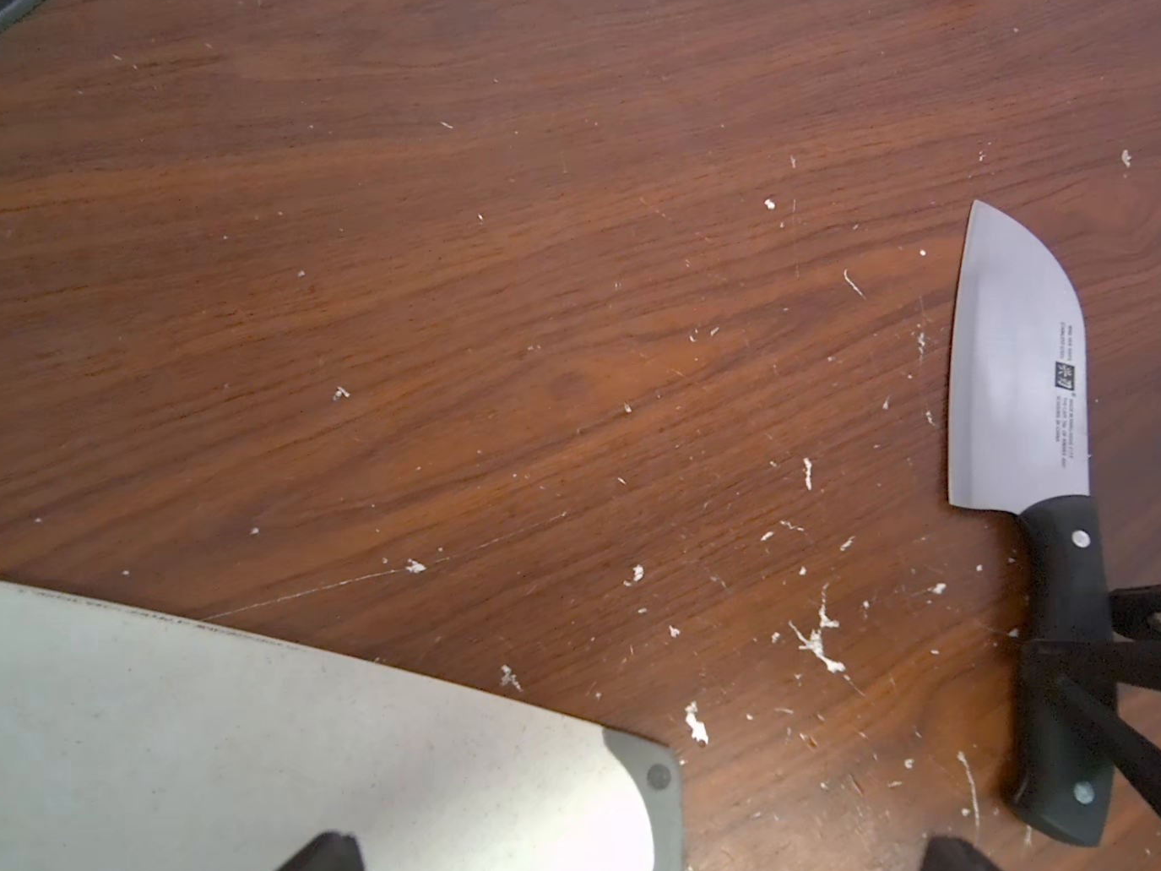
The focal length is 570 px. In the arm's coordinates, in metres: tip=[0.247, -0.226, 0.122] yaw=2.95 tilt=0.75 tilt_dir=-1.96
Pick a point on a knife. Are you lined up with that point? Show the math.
Knife: at (1018, 383)
Going straight down, the gripper lands at: (582, 756)
Offset right in the image ~ 0.198 m
Offset up in the image ~ 0.146 m
Image right, in the arm's axes = (cos(yaw), sin(yaw)) = (cos(2.95), sin(2.95)) = (-0.982, 0.190)
Image up, in the arm's axes = (-sin(yaw), cos(yaw)) = (-0.190, -0.982)
Move = offset right * image right + offset up * image up = 0.198 * (-0.982, 0.190) + 0.146 * (-0.190, -0.982) = (-0.222, -0.106) m
Target = tip + move = (0.247, -0.226) + (-0.222, -0.106) = (0.025, -0.332) m
Length of the move = sqrt((-0.222)**2 + (-0.106)**2) = 0.246 m
Lined up (within 0.02 m)? 0.246 >= 0.02, so no
